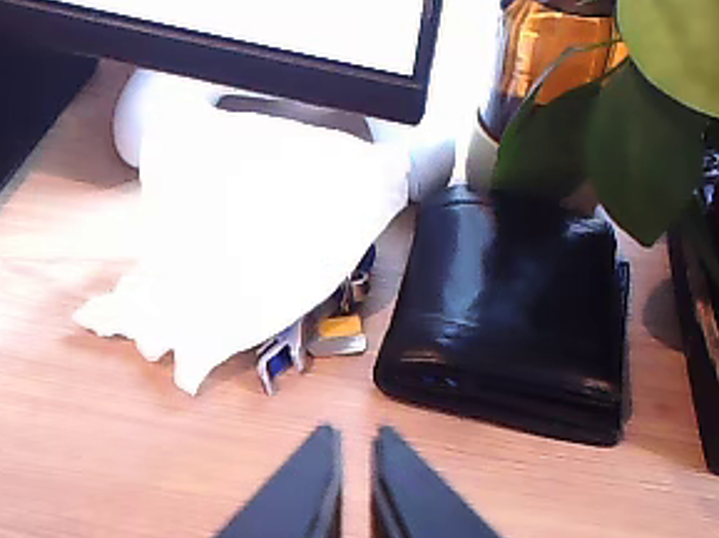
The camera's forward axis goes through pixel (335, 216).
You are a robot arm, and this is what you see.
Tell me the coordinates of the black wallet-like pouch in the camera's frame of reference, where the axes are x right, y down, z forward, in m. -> 0.065, 0.045, 0.431
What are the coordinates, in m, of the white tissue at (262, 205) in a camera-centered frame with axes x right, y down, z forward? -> -0.029, -0.005, 0.447
